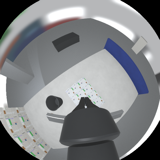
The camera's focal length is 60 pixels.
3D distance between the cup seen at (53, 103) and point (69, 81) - 178 millimetres
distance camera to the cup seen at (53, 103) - 310 millimetres
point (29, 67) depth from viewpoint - 1441 millimetres
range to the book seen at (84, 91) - 329 millimetres
